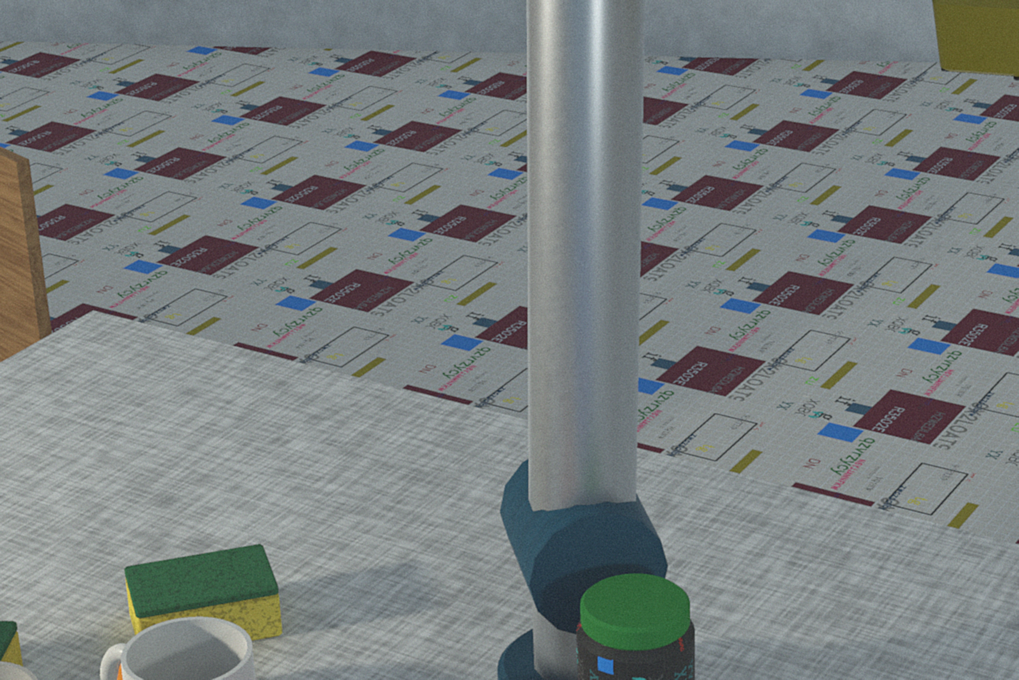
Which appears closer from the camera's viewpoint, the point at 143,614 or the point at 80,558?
the point at 143,614

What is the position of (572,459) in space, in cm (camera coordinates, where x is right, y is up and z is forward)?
(3.6, -6.9, 135.5)

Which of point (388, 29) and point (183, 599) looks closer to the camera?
point (183, 599)

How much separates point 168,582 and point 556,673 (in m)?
0.283

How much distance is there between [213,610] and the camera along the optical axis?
152.9 cm

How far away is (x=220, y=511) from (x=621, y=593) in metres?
0.468

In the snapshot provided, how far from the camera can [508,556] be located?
163.5cm

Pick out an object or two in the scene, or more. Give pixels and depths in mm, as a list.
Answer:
- jar (635,631): 1292 mm

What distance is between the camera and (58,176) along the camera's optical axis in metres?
4.133

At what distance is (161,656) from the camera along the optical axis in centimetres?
138.0

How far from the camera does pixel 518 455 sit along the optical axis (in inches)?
69.61

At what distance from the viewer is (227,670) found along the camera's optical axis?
138.6 cm

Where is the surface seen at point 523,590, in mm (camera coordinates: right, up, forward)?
(9, -169, 1593)

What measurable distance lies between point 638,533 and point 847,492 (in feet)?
5.542

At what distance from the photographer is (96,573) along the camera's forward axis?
1.633 metres

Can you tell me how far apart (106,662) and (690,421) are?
188.4 cm

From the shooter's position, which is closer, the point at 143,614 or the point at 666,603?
the point at 666,603

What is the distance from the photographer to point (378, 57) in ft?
15.288
